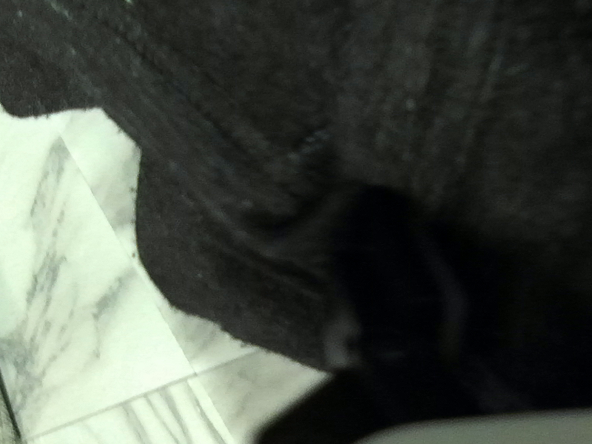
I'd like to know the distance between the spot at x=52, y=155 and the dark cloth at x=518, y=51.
7.7 inches
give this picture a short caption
dark fabric over marble-look tiles
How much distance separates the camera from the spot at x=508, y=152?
4.6 inches
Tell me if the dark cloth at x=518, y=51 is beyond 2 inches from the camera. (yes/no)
yes
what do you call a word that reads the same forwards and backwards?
it's called a palindrome.
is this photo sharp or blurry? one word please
blurry
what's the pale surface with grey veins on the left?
it looks like marble-patterned tile.
